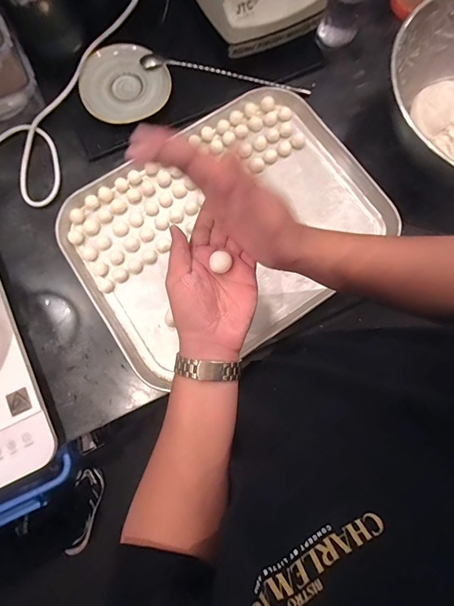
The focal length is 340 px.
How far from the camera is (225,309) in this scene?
332 millimetres

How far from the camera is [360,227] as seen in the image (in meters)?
0.527

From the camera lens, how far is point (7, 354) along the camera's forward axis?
469mm

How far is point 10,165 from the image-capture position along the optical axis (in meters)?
0.556

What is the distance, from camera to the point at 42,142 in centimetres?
55.8

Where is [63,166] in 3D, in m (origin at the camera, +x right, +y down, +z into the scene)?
(-0.271, -0.226, 0.556)

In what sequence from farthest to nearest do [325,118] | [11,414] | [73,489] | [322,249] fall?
[73,489]
[325,118]
[11,414]
[322,249]

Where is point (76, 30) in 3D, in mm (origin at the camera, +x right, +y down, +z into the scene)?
(-247, -445, 548)

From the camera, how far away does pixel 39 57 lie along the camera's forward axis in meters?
0.560

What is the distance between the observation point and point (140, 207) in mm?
547

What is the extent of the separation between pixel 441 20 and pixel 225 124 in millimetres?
363

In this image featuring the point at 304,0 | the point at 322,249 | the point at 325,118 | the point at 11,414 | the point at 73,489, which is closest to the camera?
the point at 322,249

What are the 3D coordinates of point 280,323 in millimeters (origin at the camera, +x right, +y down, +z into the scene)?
(76, 29, 477)

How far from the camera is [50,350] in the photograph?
0.505 metres

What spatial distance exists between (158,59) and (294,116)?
0.249 metres

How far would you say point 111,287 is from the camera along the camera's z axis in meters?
0.523

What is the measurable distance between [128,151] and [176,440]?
1.532ft

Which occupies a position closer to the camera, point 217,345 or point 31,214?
point 217,345

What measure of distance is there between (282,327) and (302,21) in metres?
0.486

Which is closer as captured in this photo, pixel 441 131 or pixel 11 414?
pixel 11 414

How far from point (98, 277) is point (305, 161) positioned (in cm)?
38.6

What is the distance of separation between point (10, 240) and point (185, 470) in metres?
0.460

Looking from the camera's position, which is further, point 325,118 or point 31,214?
point 325,118
